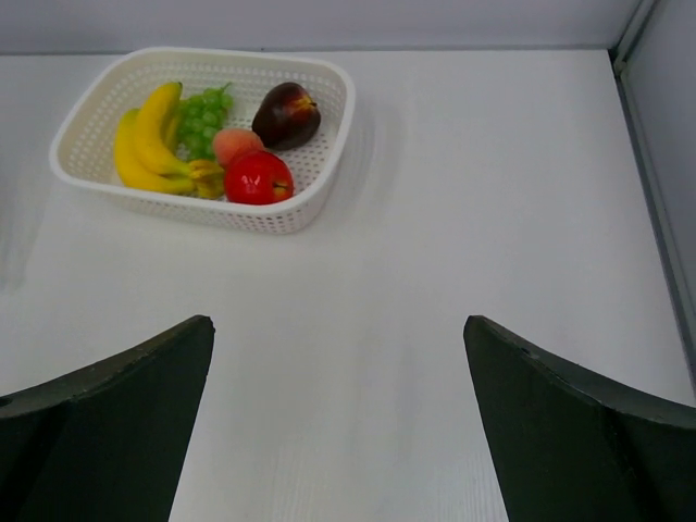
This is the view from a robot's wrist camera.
Between the point at (373, 364) and the point at (63, 199), what's the distance (inches)? Round it. Answer in JSON.

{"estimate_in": 19}

Determine whether the point at (373, 364) is located at a distance greater than 9.2 inches from the camera. Answer in JSON.

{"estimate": true}

What's the spatial distance between the point at (400, 195) and the point at (581, 124) (inches)? Round it. Answer in JSON.

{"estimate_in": 10}

Please estimate how far the point at (335, 237) lies from the point at (215, 140). (in inches) Round it. Answer in JSON.

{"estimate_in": 7}

Estimate depth: the point at (163, 109). (in inches) Round it. Answer in JSON.

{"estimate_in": 22}

How far does the camera sit from the point at (400, 195) (inches)? Round it. Answer in JSON.

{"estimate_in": 21}

